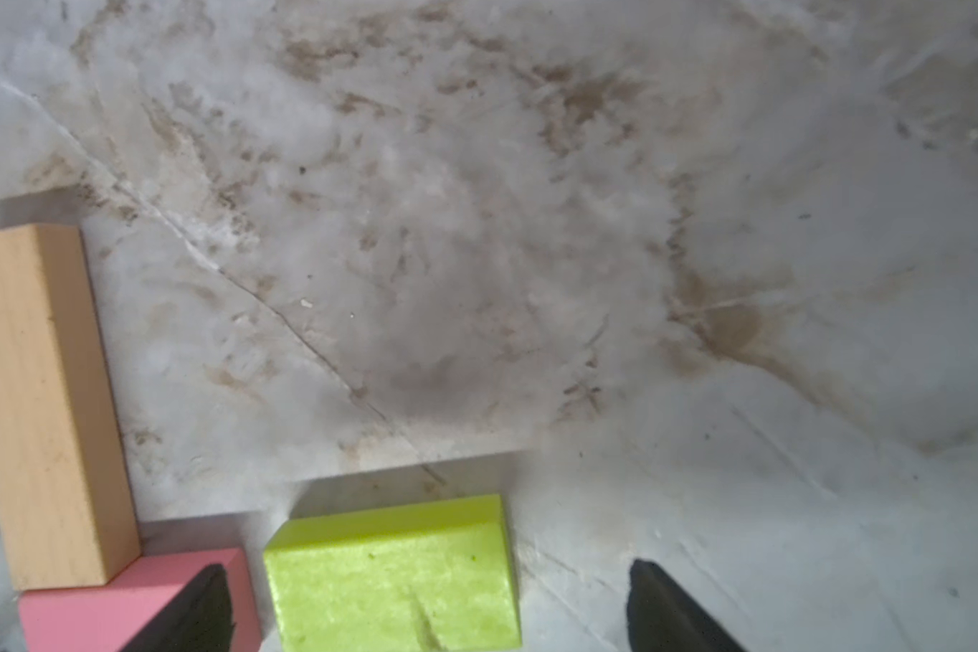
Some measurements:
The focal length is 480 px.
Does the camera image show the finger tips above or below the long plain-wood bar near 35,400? The finger tips appear below the long plain-wood bar near 35,400 in the camera image.
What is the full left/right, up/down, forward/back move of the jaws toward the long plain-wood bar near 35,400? The move is 103 mm to the left, 14 mm up and 39 mm forward.
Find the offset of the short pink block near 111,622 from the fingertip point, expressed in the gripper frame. The move is 85 mm to the left, 37 mm down and 17 mm forward.
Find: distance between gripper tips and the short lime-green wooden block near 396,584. 24 mm away.
